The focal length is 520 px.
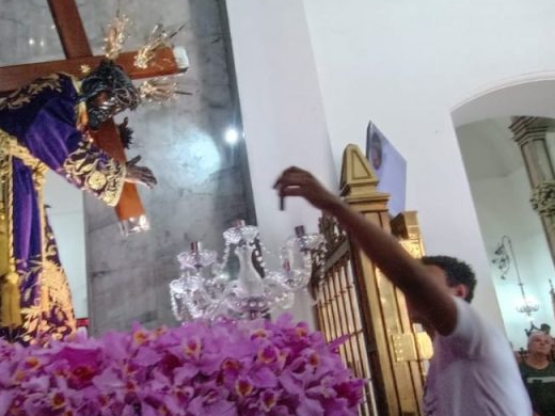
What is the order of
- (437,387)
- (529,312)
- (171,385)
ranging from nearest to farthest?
(171,385) → (437,387) → (529,312)

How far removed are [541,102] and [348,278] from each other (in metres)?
3.30

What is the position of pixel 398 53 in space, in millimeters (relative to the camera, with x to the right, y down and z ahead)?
(868, -1137, 4225)

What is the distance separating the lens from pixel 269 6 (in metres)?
3.89

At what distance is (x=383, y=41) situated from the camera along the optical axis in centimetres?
423

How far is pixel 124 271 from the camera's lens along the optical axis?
3605 mm

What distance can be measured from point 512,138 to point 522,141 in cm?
55

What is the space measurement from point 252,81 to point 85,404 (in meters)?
3.05

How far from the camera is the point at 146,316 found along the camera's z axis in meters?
3.48

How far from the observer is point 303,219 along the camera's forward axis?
3.26 meters

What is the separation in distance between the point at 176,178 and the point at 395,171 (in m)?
1.53

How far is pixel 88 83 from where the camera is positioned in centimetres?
232

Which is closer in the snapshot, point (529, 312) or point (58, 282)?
point (58, 282)

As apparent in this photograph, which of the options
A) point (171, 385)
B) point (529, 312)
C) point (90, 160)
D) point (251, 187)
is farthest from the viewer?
point (529, 312)

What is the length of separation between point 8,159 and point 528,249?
14237mm

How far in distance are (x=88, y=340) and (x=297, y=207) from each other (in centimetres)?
239

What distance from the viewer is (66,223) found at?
23.4ft

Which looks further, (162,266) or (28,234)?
(162,266)

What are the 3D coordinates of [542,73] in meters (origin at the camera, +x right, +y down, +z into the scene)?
(1.94, -0.98, 4.37)

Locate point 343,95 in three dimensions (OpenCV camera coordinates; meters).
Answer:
(0.44, -0.80, 3.97)

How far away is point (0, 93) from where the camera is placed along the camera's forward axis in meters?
2.82

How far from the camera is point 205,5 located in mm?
4434

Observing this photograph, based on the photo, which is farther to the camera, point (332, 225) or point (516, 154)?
point (516, 154)
